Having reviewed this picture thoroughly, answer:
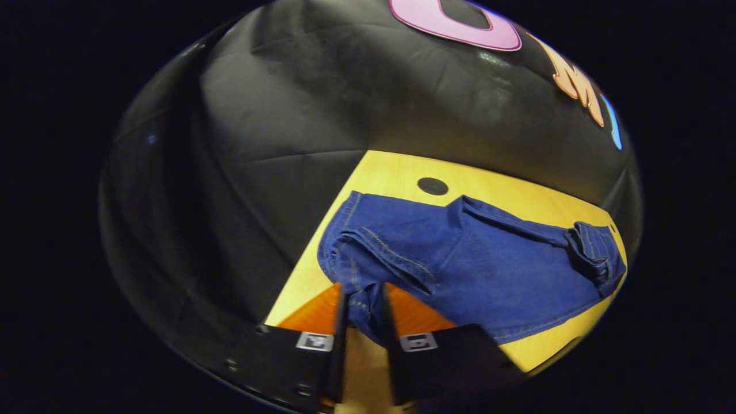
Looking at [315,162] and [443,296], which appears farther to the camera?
[315,162]

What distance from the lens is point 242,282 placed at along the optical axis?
1.353 feet

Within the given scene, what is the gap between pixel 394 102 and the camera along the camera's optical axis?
1.006 feet

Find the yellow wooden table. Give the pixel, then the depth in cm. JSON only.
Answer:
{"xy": [397, 169], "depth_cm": 34.8}

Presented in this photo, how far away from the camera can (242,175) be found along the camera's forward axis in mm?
374

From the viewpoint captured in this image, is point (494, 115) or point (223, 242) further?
point (223, 242)

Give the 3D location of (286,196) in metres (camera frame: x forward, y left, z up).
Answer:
(0.430, 0.206, 0.040)

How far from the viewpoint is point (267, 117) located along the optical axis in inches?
12.60

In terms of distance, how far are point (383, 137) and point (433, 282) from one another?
0.335m

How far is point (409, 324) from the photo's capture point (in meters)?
0.075

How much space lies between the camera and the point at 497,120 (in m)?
0.270

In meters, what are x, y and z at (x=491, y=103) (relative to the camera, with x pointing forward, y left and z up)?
(0.249, -0.251, 0.246)

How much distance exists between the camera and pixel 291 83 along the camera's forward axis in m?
0.284

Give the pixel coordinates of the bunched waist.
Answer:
(594, 252)

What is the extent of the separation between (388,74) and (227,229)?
0.555 meters

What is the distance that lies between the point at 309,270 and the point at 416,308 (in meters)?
0.109

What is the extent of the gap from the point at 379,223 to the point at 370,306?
0.376ft

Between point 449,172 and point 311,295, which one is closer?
point 311,295

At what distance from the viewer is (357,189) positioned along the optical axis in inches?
11.58
